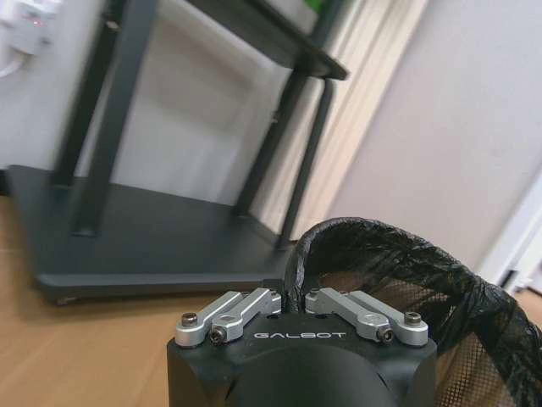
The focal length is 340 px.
Query: At what distance from the camera does the spot at <69, 52> appear? Round it.
Result: 70 cm
Query: From the camera, how far is the spot at <124, 343>? Round it.
Result: 51 cm
Query: Let me know the depth of the spot at <296, 110>. Round it.
Result: 106 cm
Query: Please tell me whether the spot at <201, 341> or the spot at <324, 20> is farther from the camera.
Result: The spot at <324, 20>
Query: In this picture, how far from the camera is the spot at <239, 123>? Round it.
Result: 108 cm
